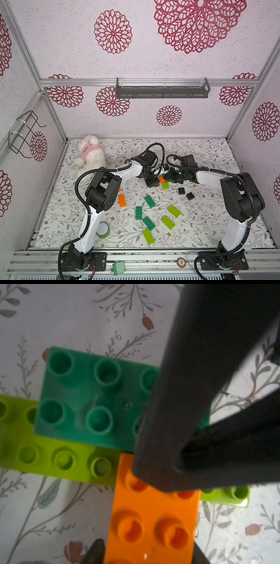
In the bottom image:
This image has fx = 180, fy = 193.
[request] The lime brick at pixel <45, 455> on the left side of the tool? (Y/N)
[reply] Y.
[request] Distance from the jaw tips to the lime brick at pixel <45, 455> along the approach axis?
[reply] 1.1 cm or so.
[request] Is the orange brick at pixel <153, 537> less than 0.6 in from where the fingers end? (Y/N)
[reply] N.
